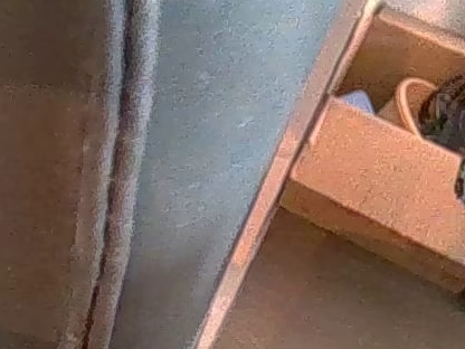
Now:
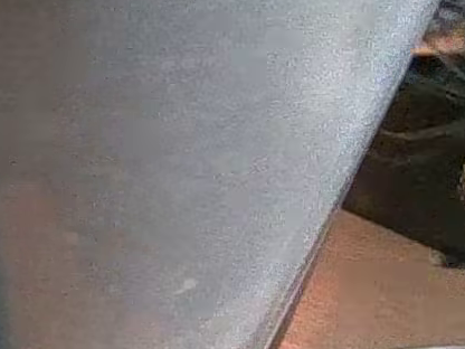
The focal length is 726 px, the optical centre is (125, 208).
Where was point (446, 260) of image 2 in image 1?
out of view
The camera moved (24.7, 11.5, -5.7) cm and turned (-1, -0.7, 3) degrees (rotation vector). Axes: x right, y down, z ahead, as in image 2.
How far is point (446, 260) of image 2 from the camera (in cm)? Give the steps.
In image 1: out of view, so can't triangulate
Depth ≈ 101.7 cm
